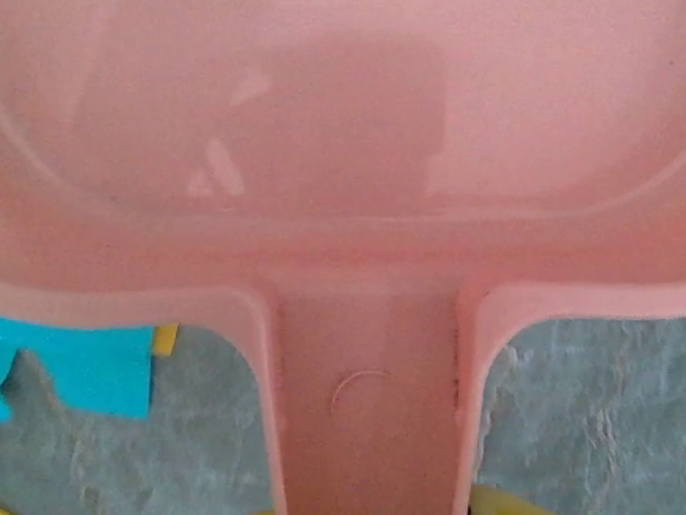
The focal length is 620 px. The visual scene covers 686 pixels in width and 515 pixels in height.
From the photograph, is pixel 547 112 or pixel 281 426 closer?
pixel 281 426

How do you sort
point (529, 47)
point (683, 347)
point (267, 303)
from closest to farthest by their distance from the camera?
point (267, 303) → point (529, 47) → point (683, 347)

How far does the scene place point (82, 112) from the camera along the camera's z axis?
91 mm

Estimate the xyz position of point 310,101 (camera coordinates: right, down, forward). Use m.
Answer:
(-0.005, -0.022, 0.089)

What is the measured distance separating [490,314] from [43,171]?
0.216 feet

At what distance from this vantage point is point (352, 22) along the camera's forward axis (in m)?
0.088

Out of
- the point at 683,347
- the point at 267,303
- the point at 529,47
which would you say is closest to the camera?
the point at 267,303

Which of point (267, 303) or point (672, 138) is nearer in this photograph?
point (267, 303)

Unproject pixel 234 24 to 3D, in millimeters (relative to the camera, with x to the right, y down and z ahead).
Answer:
(-15, -32, 88)

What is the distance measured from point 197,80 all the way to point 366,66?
0.024 m

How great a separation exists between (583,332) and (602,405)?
0.084 feet

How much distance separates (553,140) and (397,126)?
0.023 metres

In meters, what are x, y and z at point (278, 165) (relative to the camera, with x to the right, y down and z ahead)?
(-0.009, -0.013, 0.091)

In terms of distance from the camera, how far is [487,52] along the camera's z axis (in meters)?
0.088

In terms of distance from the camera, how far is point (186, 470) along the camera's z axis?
169 mm

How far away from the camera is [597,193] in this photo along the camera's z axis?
0.294ft

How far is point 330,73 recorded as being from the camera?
89mm

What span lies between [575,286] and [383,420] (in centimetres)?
2.4

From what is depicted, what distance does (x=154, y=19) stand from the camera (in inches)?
3.47

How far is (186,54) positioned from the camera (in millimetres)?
89

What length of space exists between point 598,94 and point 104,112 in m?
0.071

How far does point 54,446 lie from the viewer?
0.164 m

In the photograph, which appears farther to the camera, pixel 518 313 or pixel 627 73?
pixel 627 73
